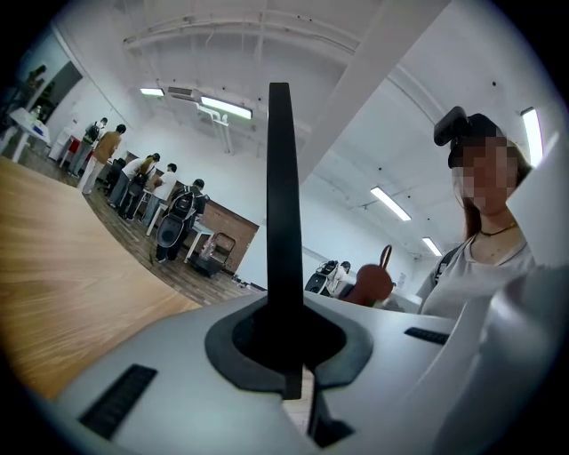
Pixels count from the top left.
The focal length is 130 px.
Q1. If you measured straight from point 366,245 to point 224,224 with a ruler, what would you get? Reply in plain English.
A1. The 3D distance between point 366,245 and point 224,224 comes to 4.22 metres.

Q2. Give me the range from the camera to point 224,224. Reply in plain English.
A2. Point 224,224 appears at a camera distance of 3.35 metres.

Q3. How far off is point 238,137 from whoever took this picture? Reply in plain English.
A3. In camera coordinates, point 238,137 has a depth of 3.23 metres.

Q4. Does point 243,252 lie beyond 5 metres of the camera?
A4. No.

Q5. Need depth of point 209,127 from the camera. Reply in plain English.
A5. The range from the camera to point 209,127 is 3.14 metres.

